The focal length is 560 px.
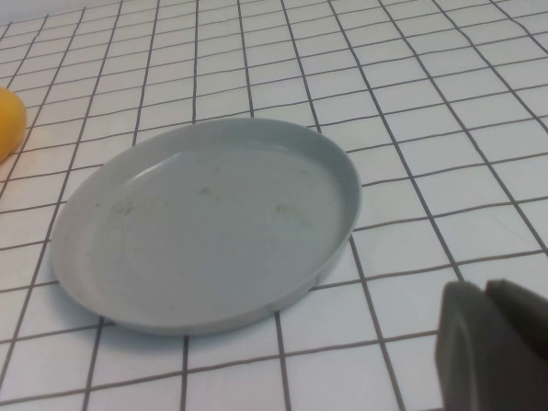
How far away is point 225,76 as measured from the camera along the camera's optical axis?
0.550m

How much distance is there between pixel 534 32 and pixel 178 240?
1.223ft

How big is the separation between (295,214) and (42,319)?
0.548 feet

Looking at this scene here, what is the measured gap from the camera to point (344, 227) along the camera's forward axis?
1.115 ft

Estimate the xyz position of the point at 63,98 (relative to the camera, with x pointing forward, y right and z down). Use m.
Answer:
(0.577, -0.215, -0.109)

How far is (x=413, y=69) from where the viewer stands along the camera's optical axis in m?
0.493

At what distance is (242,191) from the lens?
1.283 feet

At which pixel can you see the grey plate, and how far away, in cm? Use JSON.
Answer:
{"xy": [210, 220], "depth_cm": 37.4}

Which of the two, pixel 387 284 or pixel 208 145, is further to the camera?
pixel 208 145

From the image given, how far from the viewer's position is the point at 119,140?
48.9 cm

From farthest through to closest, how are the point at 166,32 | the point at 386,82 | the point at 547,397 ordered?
1. the point at 166,32
2. the point at 386,82
3. the point at 547,397

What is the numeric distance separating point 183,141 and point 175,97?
113 mm

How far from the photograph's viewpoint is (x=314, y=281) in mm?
303

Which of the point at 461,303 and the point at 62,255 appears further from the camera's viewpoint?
the point at 62,255

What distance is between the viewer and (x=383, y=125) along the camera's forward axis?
432mm

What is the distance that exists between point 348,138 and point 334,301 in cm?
16.3

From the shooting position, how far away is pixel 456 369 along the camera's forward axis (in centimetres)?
10.7

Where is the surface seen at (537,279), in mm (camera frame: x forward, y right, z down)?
(294, 138, 39)
